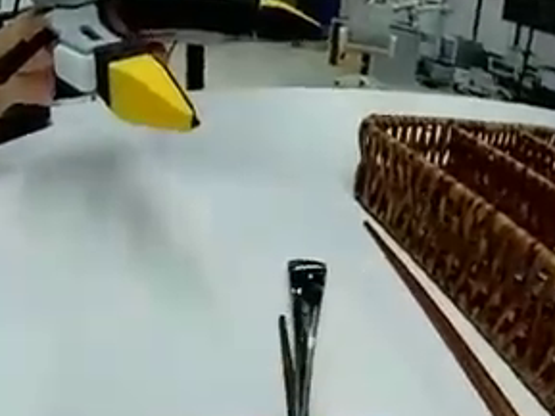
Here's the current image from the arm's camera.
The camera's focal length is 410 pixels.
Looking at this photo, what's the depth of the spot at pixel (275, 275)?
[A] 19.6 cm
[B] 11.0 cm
[A] 19.6 cm
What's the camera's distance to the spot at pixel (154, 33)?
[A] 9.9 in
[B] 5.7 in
[A] 9.9 in
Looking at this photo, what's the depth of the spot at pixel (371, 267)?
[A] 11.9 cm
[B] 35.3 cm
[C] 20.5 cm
[C] 20.5 cm
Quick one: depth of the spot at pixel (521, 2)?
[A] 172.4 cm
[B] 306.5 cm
[B] 306.5 cm
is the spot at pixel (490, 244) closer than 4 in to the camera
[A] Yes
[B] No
[B] No
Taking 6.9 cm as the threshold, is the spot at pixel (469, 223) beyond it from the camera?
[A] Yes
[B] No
[A] Yes
